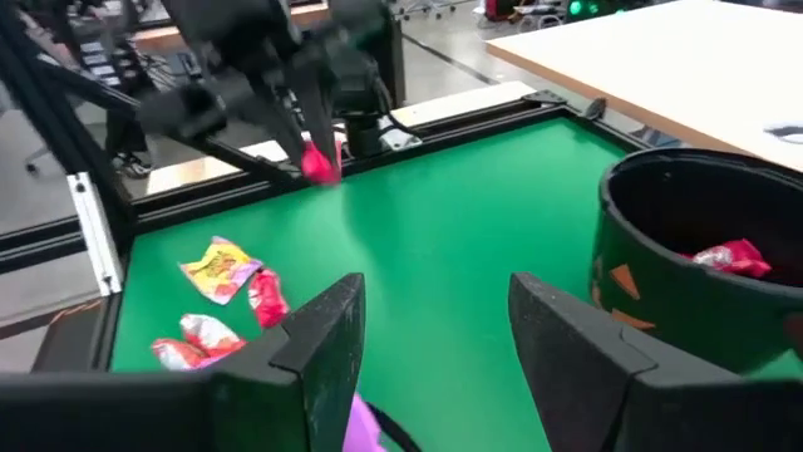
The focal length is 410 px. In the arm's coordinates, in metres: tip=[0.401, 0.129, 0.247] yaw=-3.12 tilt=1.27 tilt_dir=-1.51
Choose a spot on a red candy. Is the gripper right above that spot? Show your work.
Red candy: at (269, 305)
Where the gripper would land: below the picture
Error right in the picture ≈ -0.177 m
Error up in the picture ≈ 0.204 m
Picture right, in the arm's axes = (cos(yaw), sin(yaw)) = (cos(-3.12), sin(-3.12)) = (-1.000, -0.022)
Picture up, in the arm's axes = (-sin(yaw), cos(yaw)) = (0.022, -1.000)
Move = error right · picture right + error up · picture up = -0.177 · (-1.000, -0.022) + 0.204 · (0.022, -1.000) = (0.181, -0.200) m
Goal = tip + move = (0.401, 0.129) + (0.181, -0.200) = (0.582, -0.071) m
Distance to move = √(0.181² + (-0.200)²) = 0.270 m
Lined up (within 0.02 m)? 0.270 ≥ 0.02, so no
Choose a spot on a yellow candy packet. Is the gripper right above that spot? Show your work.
Yellow candy packet: at (221, 271)
Where the gripper would land: below the picture
Error right in the picture ≈ -0.254 m
Error up in the picture ≈ 0.268 m
Picture right, in the arm's axes = (cos(yaw), sin(yaw)) = (cos(-3.12), sin(-3.12)) = (-1.000, -0.022)
Picture up, in the arm's axes = (-sin(yaw), cos(yaw)) = (0.022, -1.000)
Move = error right · picture right + error up · picture up = -0.254 · (-1.000, -0.022) + 0.268 · (0.022, -1.000) = (0.260, -0.262) m
Goal = tip + move = (0.401, 0.129) + (0.260, -0.262) = (0.661, -0.133) m
Distance to move = √(0.260² + (-0.262)²) = 0.369 m
Lined up (within 0.02 m)? 0.369 ≥ 0.02, so no
